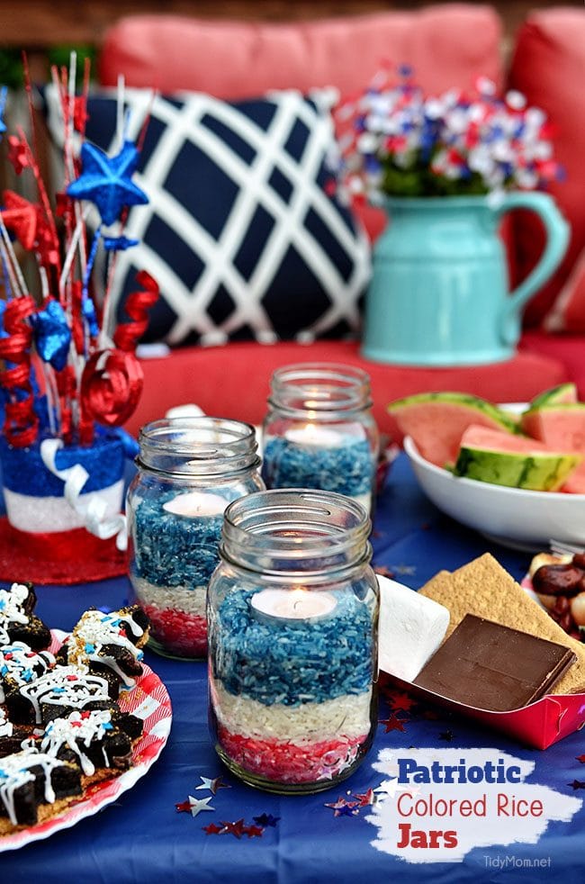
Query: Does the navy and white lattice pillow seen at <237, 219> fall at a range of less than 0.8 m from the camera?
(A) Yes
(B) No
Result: B
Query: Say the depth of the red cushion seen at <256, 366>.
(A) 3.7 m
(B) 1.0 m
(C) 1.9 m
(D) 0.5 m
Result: C
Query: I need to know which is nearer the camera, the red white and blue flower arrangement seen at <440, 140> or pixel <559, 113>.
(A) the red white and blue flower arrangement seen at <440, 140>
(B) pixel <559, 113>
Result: A
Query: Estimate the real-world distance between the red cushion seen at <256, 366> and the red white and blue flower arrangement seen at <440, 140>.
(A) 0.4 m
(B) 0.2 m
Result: A
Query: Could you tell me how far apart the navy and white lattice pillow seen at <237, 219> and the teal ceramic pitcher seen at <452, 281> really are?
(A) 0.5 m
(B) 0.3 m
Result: B
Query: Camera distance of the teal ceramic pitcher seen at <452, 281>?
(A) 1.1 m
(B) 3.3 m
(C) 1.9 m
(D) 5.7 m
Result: C
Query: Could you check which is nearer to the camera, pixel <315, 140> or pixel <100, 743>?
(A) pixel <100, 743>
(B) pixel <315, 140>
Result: A
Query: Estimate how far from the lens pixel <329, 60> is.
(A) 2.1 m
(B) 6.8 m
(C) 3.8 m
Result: A
